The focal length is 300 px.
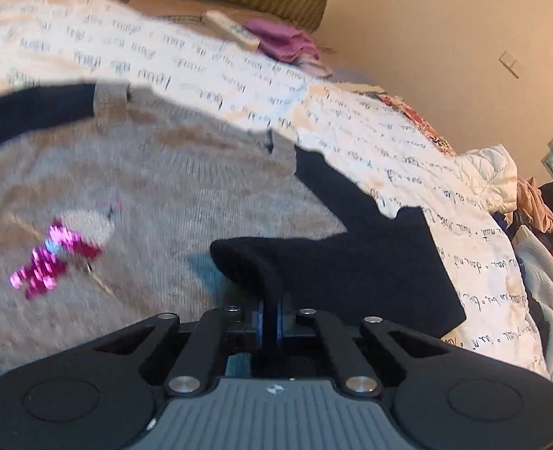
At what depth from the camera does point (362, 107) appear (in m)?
0.593

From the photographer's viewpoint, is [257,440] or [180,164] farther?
[180,164]

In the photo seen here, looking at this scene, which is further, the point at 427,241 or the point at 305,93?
the point at 305,93

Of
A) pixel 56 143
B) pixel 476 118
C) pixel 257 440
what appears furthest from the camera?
pixel 476 118

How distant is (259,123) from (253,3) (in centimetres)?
121.2

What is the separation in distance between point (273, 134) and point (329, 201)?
93 millimetres

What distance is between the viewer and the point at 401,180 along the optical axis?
16.78 inches

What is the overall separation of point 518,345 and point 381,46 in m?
1.849

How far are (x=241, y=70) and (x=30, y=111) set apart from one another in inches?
12.26

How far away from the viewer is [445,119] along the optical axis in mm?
1593

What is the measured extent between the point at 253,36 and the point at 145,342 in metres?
0.791

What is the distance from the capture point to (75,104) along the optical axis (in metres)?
0.175

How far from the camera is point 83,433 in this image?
0.038 m

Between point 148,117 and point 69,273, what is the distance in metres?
0.147

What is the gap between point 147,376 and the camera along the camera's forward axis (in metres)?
0.065

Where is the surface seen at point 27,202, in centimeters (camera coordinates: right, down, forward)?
(-13.6, -1.3, 12.4)

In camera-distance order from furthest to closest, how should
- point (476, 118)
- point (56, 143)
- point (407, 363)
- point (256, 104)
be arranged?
point (476, 118) > point (256, 104) > point (56, 143) > point (407, 363)

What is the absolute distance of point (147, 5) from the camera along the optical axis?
0.596 metres

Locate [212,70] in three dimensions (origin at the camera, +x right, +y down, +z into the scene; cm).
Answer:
(-8.1, -19.5, 34.2)

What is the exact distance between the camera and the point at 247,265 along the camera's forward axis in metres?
0.155

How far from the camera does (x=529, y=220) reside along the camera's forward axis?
69.5 centimetres

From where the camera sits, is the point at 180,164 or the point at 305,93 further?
the point at 305,93

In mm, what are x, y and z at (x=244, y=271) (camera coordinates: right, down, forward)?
(-17, 24, 157)
